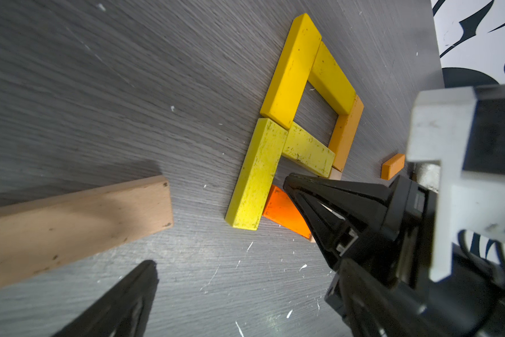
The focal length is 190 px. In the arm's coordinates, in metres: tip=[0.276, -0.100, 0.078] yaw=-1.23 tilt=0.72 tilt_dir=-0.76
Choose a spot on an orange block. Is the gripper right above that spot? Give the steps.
Orange block: pixel (285, 209)
Where the gripper would land: (191, 223)
Offset right in the image: about 0.090 m
Offset up in the image: about -0.007 m (as if seen from straight overhead; perspective puts the point's pixel above the landing spot)
Image right, in the arm's axes = (cos(yaw), sin(yaw)) = (cos(-1.23), sin(-1.23)) = (0.334, -0.942)
Image up, in the arm's axes = (-sin(yaw), cos(yaw)) = (0.942, 0.334)
Move = offset right * image right + offset up * image up = 0.090 * (0.334, -0.942) + (-0.007) * (0.942, 0.334) = (0.023, -0.087) m
Goal = tip + move = (0.276, -0.100) + (0.023, -0.087) = (0.299, -0.187) m
Distance to move = sqrt(0.023^2 + (-0.087)^2) = 0.090 m
Lined up (within 0.02 m)? 0.090 >= 0.02, so no
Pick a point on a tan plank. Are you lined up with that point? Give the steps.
Tan plank: pixel (66, 227)
Where the gripper would land: (191, 223)
Offset right in the image: about -0.067 m
Offset up in the image: about 0.023 m (as if seen from straight overhead; perspective puts the point's pixel below the landing spot)
Image right, in the arm's axes = (cos(yaw), sin(yaw)) = (cos(-1.23), sin(-1.23)) = (0.334, -0.942)
Image up, in the arm's axes = (-sin(yaw), cos(yaw)) = (0.942, 0.334)
Move = offset right * image right + offset up * image up = -0.067 * (0.334, -0.942) + 0.023 * (0.942, 0.334) = (-0.001, 0.071) m
Goal = tip + move = (0.276, -0.100) + (-0.001, 0.071) = (0.275, -0.029) m
Distance to move = sqrt((-0.001)^2 + 0.071^2) = 0.071 m
Lined up (within 0.02 m)? 0.071 >= 0.02, so no
